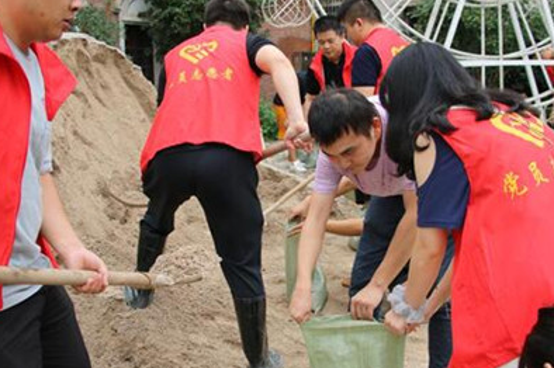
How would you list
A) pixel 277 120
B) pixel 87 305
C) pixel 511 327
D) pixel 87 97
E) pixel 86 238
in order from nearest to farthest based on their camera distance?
1. pixel 511 327
2. pixel 87 305
3. pixel 86 238
4. pixel 87 97
5. pixel 277 120

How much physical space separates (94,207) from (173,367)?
192cm

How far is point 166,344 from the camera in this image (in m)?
3.15

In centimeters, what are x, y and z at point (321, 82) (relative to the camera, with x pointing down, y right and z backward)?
(-76, 33, -501)

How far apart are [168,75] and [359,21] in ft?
4.98

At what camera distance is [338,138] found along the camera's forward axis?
2.01 metres

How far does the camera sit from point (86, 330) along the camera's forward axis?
3.30 metres

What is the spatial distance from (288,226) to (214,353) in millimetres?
839

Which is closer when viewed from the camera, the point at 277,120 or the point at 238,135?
the point at 238,135

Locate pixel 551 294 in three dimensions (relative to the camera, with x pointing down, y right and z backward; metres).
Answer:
(0.25, 0.63, -1.51)

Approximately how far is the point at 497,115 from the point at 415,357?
5.78 ft

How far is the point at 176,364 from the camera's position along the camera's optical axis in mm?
3006

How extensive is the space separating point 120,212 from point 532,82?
396 centimetres

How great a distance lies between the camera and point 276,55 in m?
2.84

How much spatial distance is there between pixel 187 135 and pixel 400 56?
3.88 feet

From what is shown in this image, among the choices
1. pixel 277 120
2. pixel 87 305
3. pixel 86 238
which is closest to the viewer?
pixel 87 305

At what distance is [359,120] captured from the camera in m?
2.02

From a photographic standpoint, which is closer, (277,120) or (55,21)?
(55,21)

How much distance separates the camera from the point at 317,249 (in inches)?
90.5

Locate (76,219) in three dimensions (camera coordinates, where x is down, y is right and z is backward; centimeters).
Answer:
(23, -128, -432)

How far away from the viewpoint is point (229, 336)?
134 inches

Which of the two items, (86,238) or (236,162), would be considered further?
(86,238)

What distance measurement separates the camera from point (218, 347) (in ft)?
10.7
